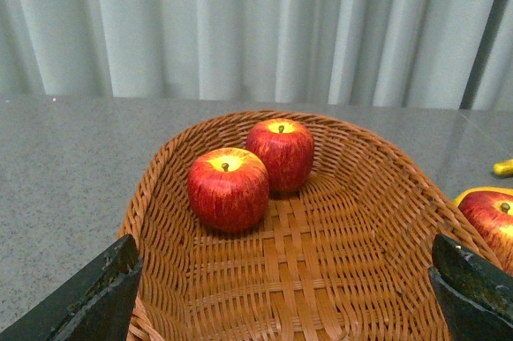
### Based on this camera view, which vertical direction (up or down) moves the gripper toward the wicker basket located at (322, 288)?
down

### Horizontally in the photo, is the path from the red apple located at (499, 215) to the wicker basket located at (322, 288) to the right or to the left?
left

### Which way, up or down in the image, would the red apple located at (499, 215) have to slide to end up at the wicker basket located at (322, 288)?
down

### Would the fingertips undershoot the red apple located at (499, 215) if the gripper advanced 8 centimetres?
yes

